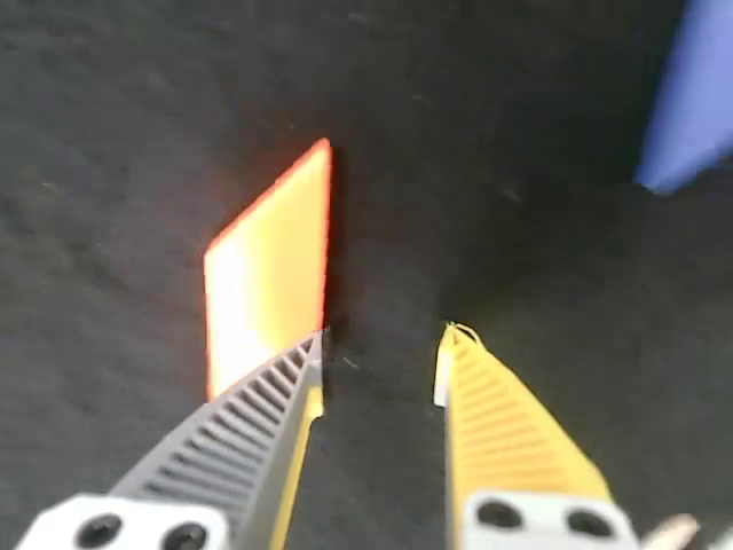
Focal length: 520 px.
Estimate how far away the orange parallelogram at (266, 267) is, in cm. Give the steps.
True size ~ 3.0 cm
Edge pixels: (203, 264), (327, 271)
Size in pixels = sqrt((327 - 203)**2 + (271 - 264)**2) = 124 px
Depth = focal length * true size / size in pixels = 520 * 3.0 / 124 = 12.6 cm
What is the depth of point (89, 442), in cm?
15.2
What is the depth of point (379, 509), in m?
0.171
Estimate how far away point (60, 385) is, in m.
0.142
